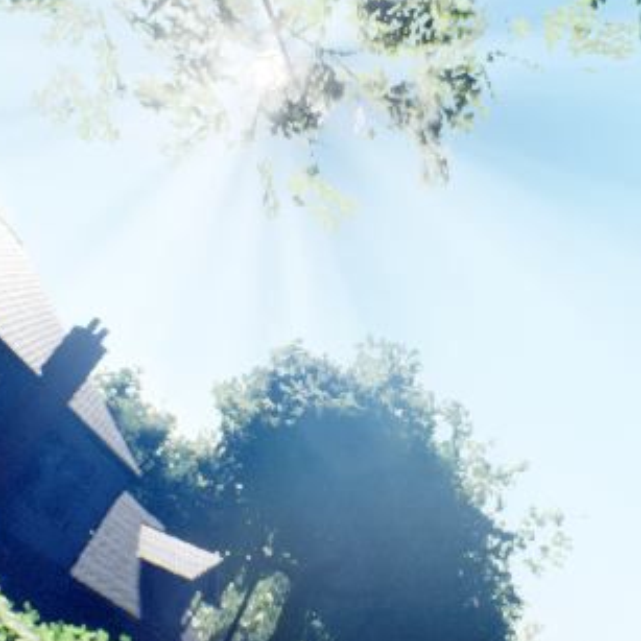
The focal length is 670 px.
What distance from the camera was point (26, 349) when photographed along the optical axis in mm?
17488

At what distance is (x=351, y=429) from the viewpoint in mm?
49141

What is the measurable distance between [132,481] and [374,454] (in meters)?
32.0

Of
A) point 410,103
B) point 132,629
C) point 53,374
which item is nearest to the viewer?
point 410,103

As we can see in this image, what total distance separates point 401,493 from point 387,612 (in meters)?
13.5

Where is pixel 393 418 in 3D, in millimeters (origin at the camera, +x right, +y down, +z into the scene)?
(5695, 7616, 50399)

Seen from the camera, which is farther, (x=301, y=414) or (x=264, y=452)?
(x=264, y=452)

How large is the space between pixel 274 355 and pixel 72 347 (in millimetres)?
47899

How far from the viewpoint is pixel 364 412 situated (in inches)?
1890

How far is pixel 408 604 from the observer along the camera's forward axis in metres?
51.7

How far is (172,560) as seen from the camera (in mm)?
26355

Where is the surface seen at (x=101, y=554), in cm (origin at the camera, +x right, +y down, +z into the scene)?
(-742, 806, 2283)

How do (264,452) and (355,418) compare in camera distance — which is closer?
(355,418)

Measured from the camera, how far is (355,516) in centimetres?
5043

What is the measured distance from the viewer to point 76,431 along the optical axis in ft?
63.4

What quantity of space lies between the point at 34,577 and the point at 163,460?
189ft

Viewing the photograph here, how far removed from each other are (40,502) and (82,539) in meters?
2.43

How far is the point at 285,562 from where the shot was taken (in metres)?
58.1

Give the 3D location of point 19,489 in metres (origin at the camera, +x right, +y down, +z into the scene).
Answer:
(-12.19, 7.00, 27.48)

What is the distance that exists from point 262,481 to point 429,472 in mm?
14223

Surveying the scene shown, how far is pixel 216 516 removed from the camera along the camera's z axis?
5520 cm

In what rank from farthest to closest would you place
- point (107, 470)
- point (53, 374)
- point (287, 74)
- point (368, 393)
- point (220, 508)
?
point (220, 508), point (368, 393), point (107, 470), point (53, 374), point (287, 74)

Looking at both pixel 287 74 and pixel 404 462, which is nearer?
pixel 287 74
